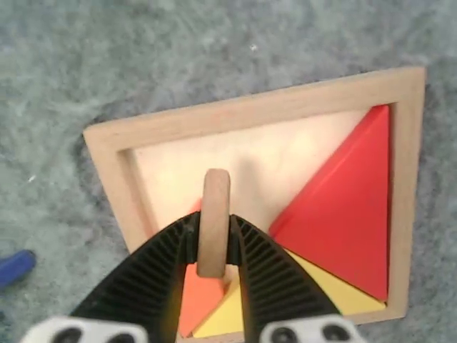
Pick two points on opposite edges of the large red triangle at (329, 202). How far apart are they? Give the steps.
Real size ~ 4.0 cm
Edge pixels: (291, 202), (389, 202)
Size in the image = 389 - 291 = 98 px
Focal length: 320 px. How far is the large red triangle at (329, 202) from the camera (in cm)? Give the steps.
Depth = focal length * real size / size in the image = 320 * 4.0 / 98 = 13.1 cm
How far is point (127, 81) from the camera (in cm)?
11.9
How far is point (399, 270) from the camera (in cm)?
15.0
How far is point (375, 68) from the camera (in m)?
0.122
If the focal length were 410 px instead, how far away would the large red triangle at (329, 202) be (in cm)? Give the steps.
Depth = focal length * real size / size in the image = 410 * 4.0 / 98 = 16.7 cm
